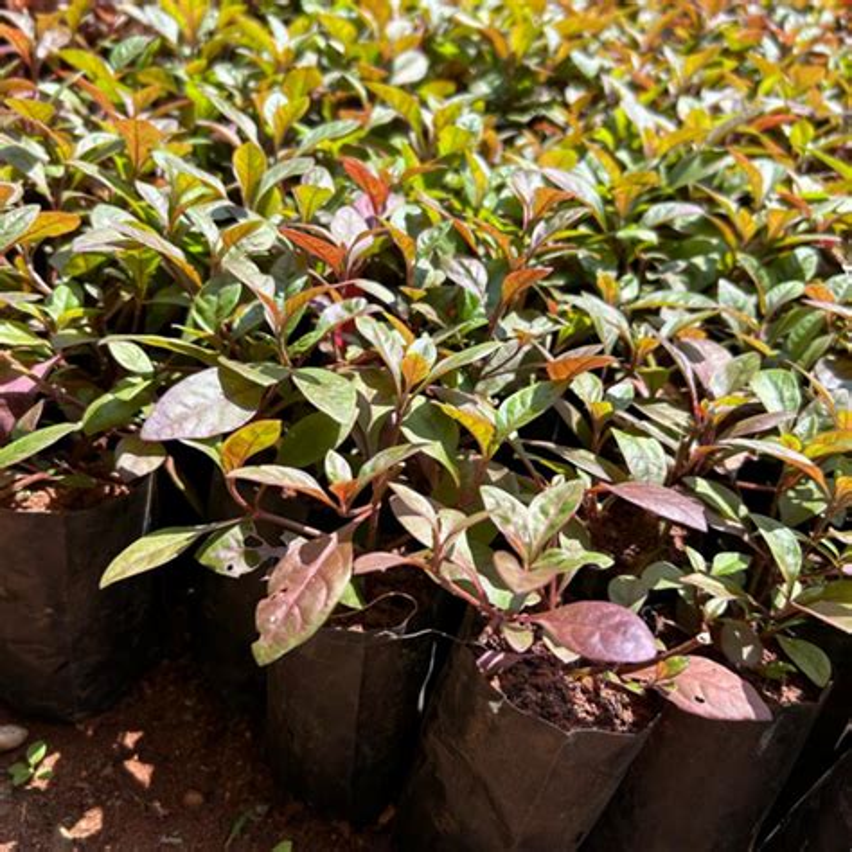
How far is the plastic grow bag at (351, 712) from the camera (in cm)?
59.9
